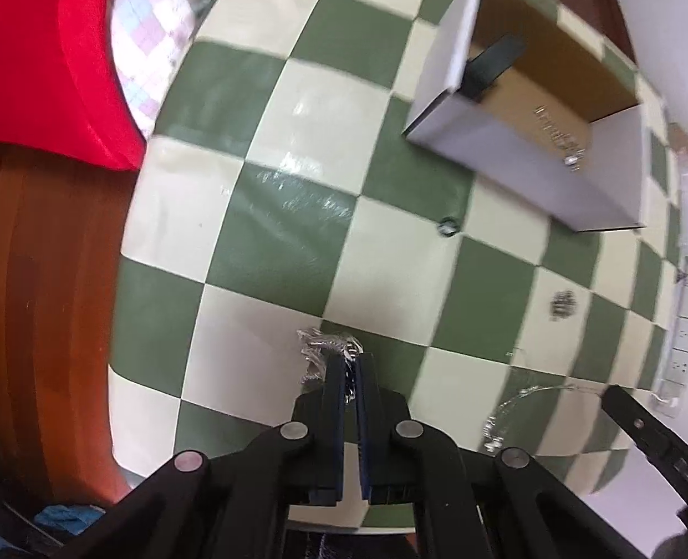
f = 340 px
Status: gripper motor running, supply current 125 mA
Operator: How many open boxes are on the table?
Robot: One
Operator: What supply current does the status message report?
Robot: 125 mA
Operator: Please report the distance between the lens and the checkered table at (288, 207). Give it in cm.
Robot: 20.1 cm from the camera.
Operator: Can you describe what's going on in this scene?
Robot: A robot's dark gripper reaches over a table covered in a green and cream checkered pattern, with a shiny silvery item at its fingertips. More small silvery items are scattered on the table, and an open box stands near the far edge with something shiny inside. A red chair with a patterned seat and a reddish-brown wooden floor are visible on the left.
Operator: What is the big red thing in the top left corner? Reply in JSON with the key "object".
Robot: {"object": "chair"}
